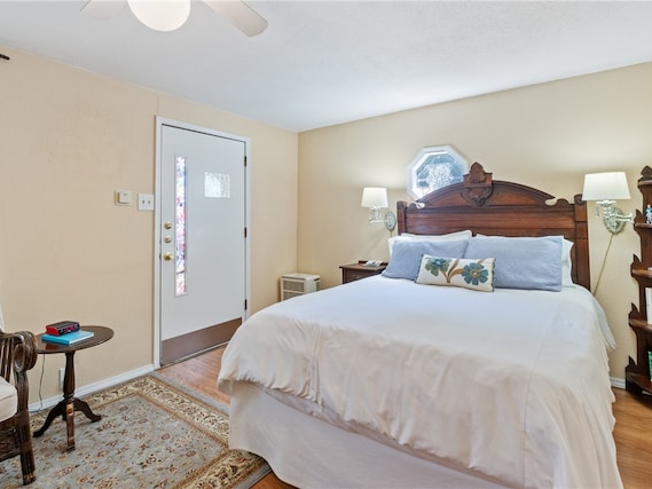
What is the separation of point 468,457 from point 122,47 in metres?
2.91

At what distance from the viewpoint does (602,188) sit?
242cm

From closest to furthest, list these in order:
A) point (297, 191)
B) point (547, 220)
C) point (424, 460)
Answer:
point (424, 460) → point (547, 220) → point (297, 191)

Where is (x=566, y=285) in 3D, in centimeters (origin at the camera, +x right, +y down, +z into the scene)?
(177, 30, 259)

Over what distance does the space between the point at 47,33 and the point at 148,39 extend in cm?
57

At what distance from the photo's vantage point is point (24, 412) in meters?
1.66

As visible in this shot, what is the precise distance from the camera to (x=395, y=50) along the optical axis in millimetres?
2364

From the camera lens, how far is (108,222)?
2776 millimetres

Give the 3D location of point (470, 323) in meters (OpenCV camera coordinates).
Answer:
(0.65, 0.35, 1.58)

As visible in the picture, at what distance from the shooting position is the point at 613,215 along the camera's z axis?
2.61m

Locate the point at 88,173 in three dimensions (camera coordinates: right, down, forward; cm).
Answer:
(-176, -53, 267)

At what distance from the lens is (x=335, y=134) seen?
415 cm

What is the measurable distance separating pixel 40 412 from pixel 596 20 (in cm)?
420

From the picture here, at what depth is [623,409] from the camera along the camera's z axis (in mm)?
2326

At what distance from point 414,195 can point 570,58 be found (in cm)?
161

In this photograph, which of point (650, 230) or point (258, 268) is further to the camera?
point (258, 268)

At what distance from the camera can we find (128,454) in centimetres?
192

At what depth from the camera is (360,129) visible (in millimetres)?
3948

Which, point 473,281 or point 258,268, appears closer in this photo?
point 473,281

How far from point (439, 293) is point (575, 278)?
1.32 meters

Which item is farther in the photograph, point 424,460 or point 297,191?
point 297,191

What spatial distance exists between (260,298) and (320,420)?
2585mm

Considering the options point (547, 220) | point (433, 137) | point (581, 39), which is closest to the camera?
point (581, 39)
